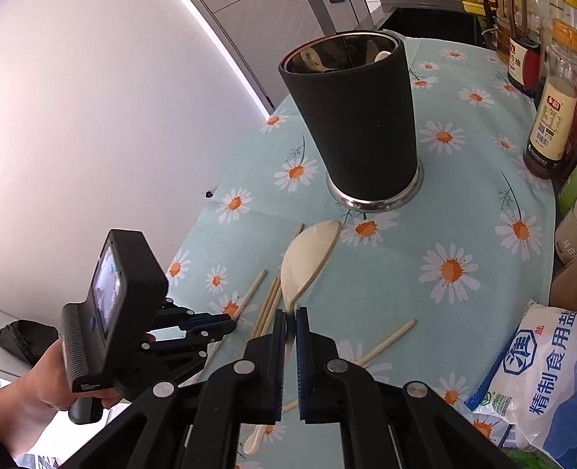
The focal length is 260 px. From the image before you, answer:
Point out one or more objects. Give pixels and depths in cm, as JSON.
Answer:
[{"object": "cream rice spoon", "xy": [308, 260], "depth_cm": 13.1}, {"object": "dark holder", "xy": [358, 121], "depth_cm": 18.1}]

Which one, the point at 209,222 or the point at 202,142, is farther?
the point at 202,142

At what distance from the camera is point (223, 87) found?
57.42 inches

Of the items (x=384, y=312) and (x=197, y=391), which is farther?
(x=384, y=312)

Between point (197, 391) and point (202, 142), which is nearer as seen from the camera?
point (197, 391)

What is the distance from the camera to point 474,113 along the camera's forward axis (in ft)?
0.896

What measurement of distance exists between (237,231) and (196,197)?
1396 mm

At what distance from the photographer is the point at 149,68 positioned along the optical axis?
104.2cm

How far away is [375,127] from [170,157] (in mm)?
1462

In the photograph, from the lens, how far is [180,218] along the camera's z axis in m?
1.556

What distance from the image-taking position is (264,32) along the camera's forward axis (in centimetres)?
109.5

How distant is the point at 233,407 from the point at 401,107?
218 mm

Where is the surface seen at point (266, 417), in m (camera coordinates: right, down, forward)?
(-0.007, 0.054, 0.062)

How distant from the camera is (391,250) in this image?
0.795 feet

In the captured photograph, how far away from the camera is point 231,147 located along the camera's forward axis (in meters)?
1.701

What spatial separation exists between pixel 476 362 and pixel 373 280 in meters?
0.130

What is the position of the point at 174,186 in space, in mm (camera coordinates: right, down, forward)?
(-696, -304, 1454)

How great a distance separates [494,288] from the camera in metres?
0.178
